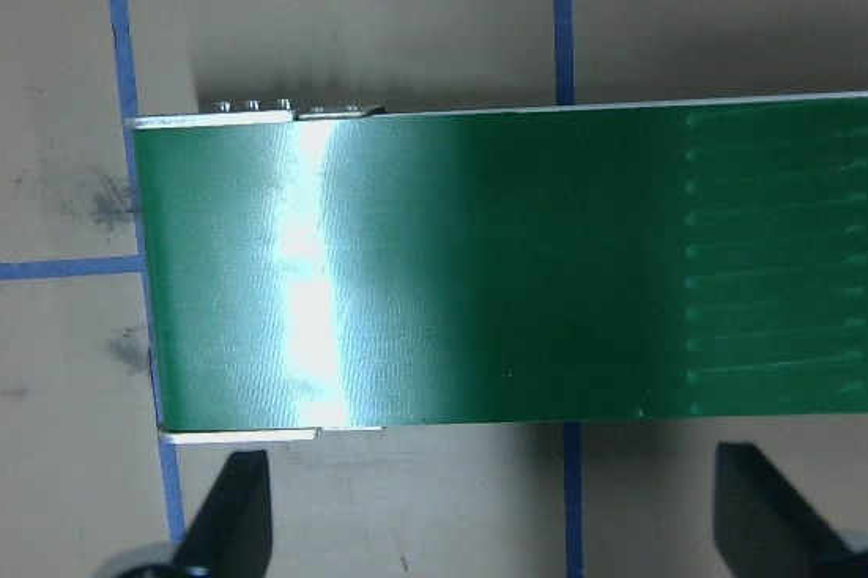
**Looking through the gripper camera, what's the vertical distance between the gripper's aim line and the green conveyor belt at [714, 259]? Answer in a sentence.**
Looking through the wrist camera, the vertical separation between the gripper's forward line and the green conveyor belt is 1.2 centimetres up.

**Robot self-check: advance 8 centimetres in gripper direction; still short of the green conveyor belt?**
Yes.

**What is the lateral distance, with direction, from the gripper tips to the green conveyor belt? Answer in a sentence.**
In the left-right direction, the green conveyor belt is displaced from the claw by 12.1 centimetres right.

